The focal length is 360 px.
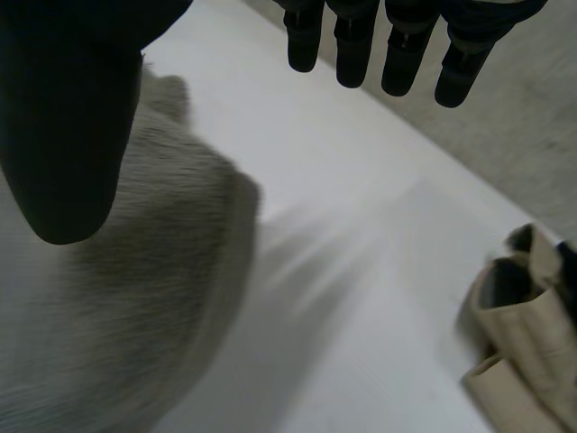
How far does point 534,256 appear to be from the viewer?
30.4 cm

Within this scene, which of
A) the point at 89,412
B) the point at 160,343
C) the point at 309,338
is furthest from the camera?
the point at 309,338

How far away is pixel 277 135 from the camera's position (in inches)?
16.13

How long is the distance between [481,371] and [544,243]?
0.148 metres

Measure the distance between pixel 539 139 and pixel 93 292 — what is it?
666 mm

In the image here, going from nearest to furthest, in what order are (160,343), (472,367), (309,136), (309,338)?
(160,343)
(309,338)
(472,367)
(309,136)

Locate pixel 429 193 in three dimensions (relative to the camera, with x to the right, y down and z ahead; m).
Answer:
(0.197, -0.028, 0.485)

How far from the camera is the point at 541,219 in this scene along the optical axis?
611 millimetres

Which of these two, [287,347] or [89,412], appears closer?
[89,412]

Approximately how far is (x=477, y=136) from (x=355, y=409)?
1.868 ft

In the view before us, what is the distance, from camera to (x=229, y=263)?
0.819 ft

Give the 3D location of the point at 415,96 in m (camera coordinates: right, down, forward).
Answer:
(0.243, -0.219, 0.663)

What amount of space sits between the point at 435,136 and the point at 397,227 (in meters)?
0.364

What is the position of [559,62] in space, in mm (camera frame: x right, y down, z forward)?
(413, -227, 530)

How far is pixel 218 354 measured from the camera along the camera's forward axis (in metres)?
0.202

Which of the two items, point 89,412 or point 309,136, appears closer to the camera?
point 89,412

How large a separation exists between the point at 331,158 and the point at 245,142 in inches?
4.44

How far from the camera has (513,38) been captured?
55.1 centimetres

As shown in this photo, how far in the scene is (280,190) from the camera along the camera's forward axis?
1.107ft

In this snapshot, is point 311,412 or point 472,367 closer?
point 311,412

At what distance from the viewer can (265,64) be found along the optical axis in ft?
1.848

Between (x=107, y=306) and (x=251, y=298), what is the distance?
0.087m

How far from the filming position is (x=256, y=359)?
0.209 m
